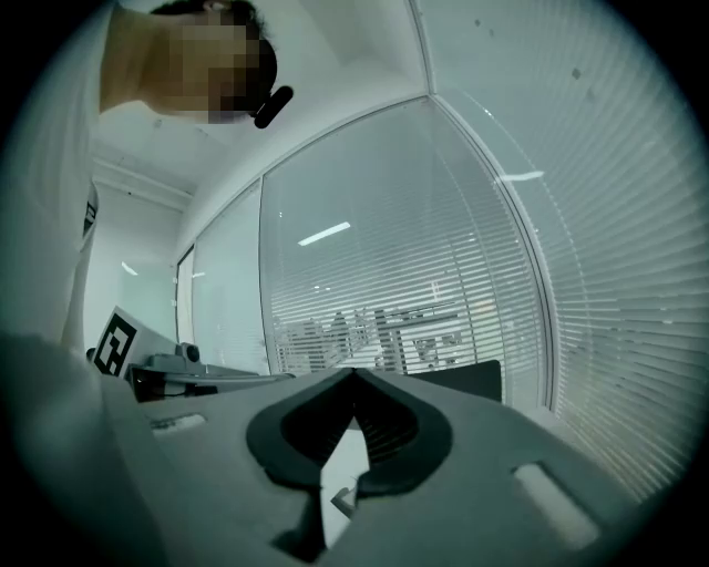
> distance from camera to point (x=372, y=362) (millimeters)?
Roughly 577 mm.
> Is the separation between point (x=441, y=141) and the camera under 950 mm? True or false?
True.
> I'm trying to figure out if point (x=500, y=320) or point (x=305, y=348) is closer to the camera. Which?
Point (x=500, y=320).
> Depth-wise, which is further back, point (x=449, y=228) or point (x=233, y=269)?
Point (x=233, y=269).
